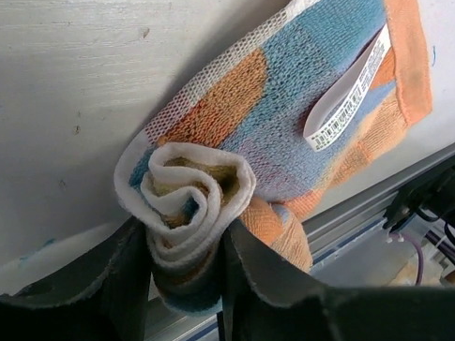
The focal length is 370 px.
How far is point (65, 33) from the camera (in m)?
0.092
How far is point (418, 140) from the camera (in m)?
0.342
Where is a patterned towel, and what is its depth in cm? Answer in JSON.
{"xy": [229, 132], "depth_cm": 13.1}
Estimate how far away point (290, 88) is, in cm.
13.1
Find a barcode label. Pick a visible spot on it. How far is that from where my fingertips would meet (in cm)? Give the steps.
Where the fingertips would meet: at (186, 207), depth ≈ 14.8 cm
Barcode label: at (352, 88), depth ≈ 13.6 cm
Forward = object depth - fingertip depth = 13.6 - 14.8 = -1.2 cm
Right of the fingertips ≈ 6.2 cm
Down from the fingertips ≈ -4.6 cm
Distance = sqrt(forward^2 + right^2 + down^2) = sqrt((-1.2)^2 + 6.2^2 + (-4.6)^2) = 7.8 cm
